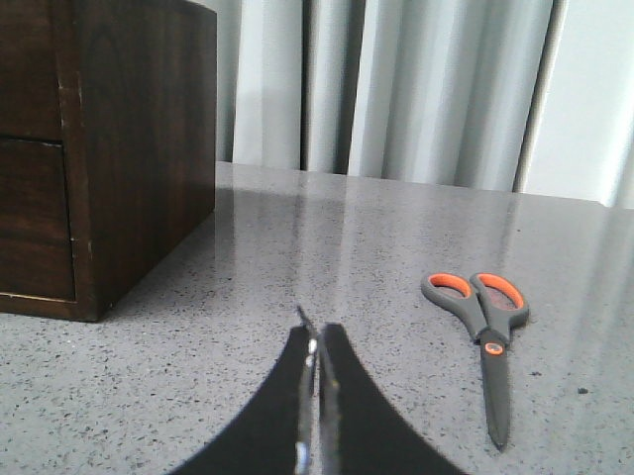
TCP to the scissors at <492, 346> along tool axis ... 0.162 metres.
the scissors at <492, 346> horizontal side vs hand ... Right.
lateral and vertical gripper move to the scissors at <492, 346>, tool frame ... 0.111 metres to the right, 0.109 metres down.
